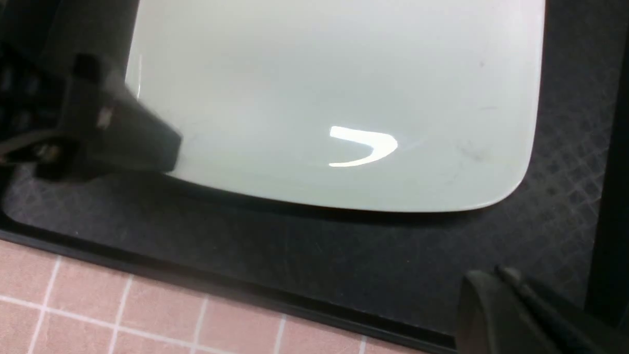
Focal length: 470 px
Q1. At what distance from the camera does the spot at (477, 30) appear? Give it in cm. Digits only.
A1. 29.4

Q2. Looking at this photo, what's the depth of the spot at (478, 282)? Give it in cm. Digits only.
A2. 10.1

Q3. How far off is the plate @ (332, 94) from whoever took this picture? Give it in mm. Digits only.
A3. 295

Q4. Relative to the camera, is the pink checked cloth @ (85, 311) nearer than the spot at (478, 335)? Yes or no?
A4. No

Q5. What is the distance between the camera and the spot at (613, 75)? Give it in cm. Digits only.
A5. 28.2

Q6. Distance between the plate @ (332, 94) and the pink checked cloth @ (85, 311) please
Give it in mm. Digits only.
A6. 201

